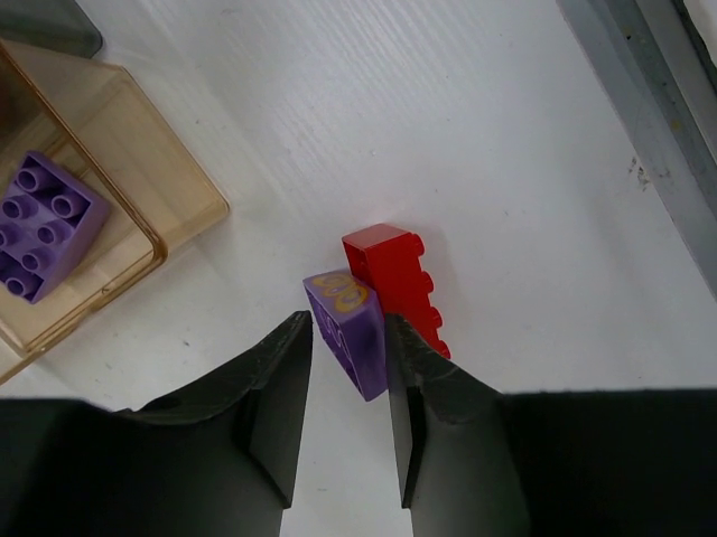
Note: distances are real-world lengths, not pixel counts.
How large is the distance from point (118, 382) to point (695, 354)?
28.2 cm

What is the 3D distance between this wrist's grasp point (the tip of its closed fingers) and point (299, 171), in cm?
7.1

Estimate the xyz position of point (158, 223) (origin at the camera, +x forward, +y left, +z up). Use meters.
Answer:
(0.198, 0.092, 0.023)

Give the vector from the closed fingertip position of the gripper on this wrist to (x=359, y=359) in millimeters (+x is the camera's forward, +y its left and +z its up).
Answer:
(3, -5, -13)

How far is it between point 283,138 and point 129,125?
67mm

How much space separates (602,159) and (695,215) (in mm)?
45

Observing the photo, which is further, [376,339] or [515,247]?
[515,247]

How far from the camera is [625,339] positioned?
0.194m

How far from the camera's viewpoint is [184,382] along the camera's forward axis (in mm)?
227

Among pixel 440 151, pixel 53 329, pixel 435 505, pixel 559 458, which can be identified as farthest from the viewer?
pixel 53 329

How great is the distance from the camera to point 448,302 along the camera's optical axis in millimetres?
197

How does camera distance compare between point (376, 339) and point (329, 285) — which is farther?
point (329, 285)

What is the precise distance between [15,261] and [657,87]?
270 millimetres

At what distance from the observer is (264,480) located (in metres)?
0.088

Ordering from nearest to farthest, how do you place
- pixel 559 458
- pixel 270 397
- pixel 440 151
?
pixel 559 458, pixel 270 397, pixel 440 151

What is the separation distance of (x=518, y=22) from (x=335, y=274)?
0.387ft

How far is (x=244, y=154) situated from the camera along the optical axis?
18.4 cm

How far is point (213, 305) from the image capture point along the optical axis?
0.209m

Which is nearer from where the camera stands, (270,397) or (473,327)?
(270,397)

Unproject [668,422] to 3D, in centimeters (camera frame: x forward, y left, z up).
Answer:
(3.2, -2.3, -1.1)

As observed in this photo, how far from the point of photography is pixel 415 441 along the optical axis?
0.072 m

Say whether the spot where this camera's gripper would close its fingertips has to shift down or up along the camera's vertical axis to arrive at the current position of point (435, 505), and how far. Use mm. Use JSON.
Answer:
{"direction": "down", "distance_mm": 20}

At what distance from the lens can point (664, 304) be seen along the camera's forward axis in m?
0.187

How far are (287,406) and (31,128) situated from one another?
0.557 ft

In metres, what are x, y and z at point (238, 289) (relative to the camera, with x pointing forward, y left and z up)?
(0.205, 0.058, -0.007)

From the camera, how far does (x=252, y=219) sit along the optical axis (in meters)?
0.193

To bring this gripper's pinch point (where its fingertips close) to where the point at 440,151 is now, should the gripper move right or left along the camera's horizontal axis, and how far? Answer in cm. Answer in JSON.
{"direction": "right", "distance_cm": 3.8}
